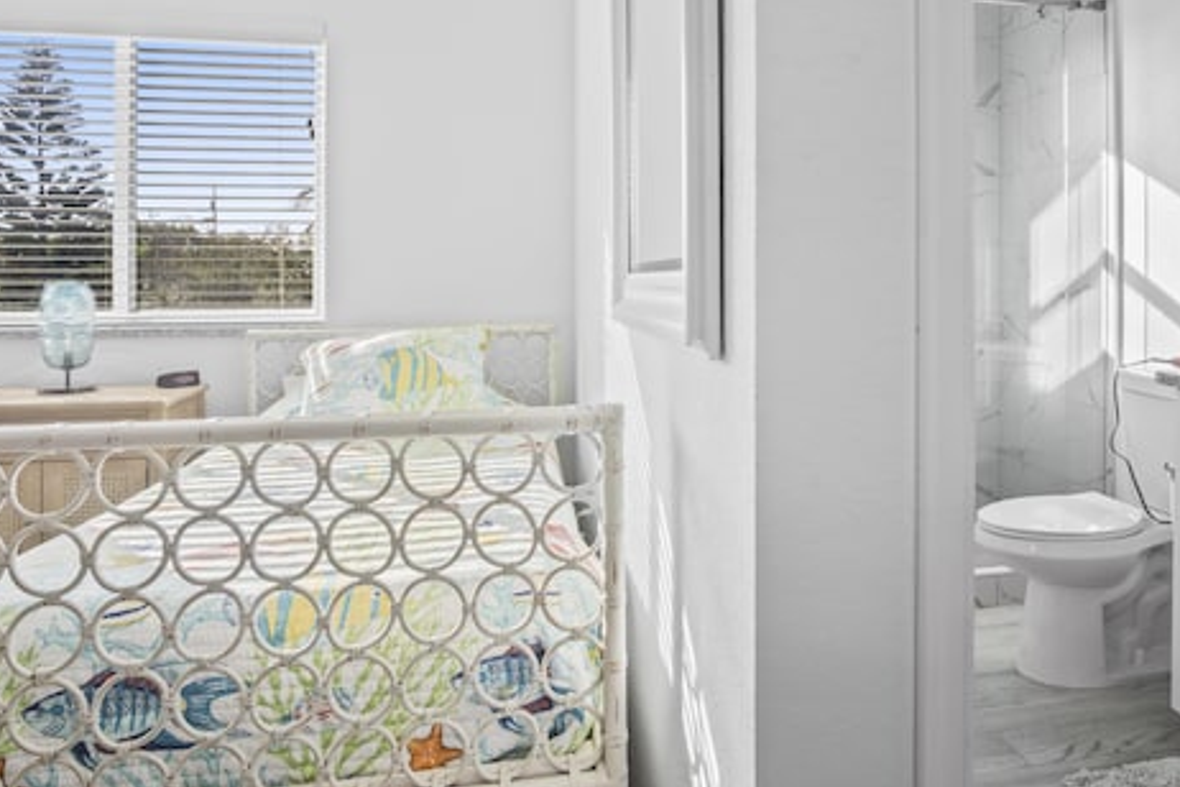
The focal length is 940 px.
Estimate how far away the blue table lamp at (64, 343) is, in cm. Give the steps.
Edge pixels: (66, 280), (66, 393)
Actual size ≈ 35.9 cm
Apparent size = 393 - 280 = 113 px
Distance from the camera = focal length × actual size / apparent size = 940 × 35.9 / 113 = 298.6 cm
